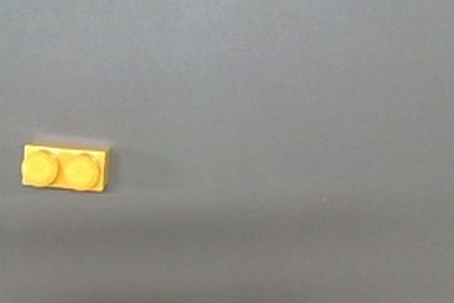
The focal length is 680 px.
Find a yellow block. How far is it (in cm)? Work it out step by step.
Pixel: (55, 168)
Edge pixels: (21, 165), (106, 170)
Size in pixels = sqrt((106 - 21)^2 + (170 - 165)^2) = 85 px
Actual size: about 6.4 cm
Distance from the camera = focal length * actual size / size in pixels = 680 * 6.4 / 85 = 51.2 cm
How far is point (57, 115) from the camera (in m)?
0.555
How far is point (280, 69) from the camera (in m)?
0.550
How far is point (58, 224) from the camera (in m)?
0.569
